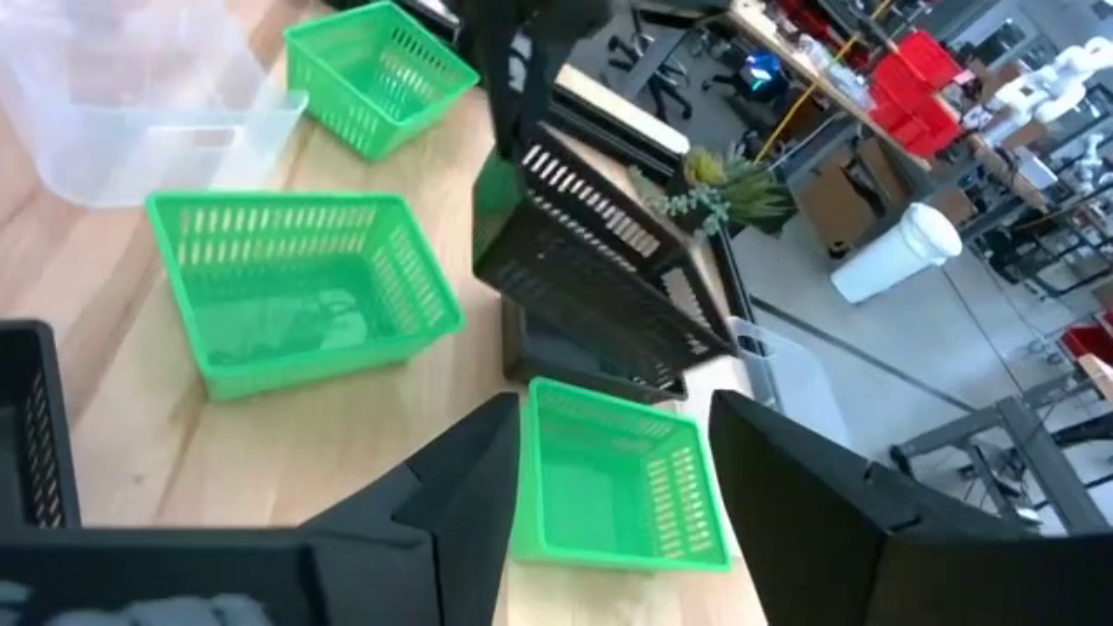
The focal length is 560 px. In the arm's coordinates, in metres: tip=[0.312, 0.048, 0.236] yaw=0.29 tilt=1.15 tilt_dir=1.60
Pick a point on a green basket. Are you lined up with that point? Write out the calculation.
Green basket: at (315, 296)
Going straight down, the gripper lands: below the image
Offset right in the image ≈ -0.062 m
Offset up in the image ≈ 0.198 m
Image right, in the arm's axes = (cos(yaw), sin(yaw)) = (cos(0.29), sin(0.29)) = (0.958, 0.286)
Image up, in the arm's axes = (-sin(yaw), cos(yaw)) = (-0.286, 0.958)
Move = offset right · image right + offset up · image up = -0.062 · (0.958, 0.286) + 0.198 · (-0.286, 0.958) = (-0.116, 0.172) m
Goal = tip + move = (0.312, 0.048) + (-0.116, 0.172) = (0.196, 0.220) m
Distance to move = √((-0.116)² + 0.172²) = 0.207 m
Lined up (within 0.02 m)? 0.207 ≥ 0.02, so no
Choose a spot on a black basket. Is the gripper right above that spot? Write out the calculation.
Black basket: at (578, 254)
Going straight down, the gripper lands: below the image
Offset right in the image ≈ 0.036 m
Offset up in the image ≈ 0.129 m
Image right, in the arm's axes = (cos(yaw), sin(yaw)) = (cos(0.29), sin(0.29)) = (0.958, 0.286)
Image up, in the arm's axes = (-sin(yaw), cos(yaw)) = (-0.286, 0.958)
Move = offset right · image right + offset up · image up = 0.036 · (0.958, 0.286) + 0.129 · (-0.286, 0.958) = (-0.002, 0.134) m
Goal = tip + move = (0.312, 0.048) + (-0.002, 0.134) = (0.310, 0.182) m
Distance to move = √((-0.002)² + 0.134²) = 0.134 m
Lined up (within 0.02 m)? 0.134 ≥ 0.02, so no
